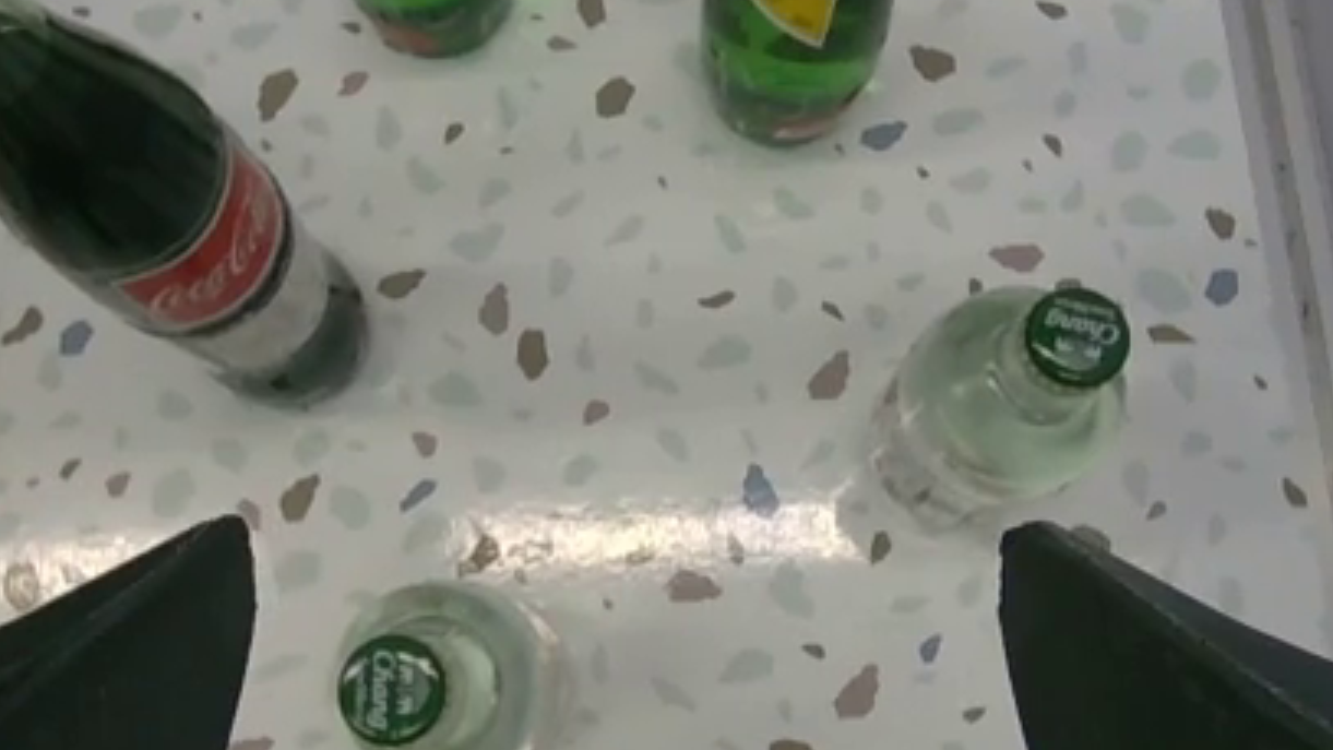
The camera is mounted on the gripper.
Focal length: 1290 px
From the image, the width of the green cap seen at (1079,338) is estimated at three centimetres.
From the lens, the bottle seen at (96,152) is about thirty centimetres away.
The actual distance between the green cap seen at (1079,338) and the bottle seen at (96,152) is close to twenty-five centimetres.
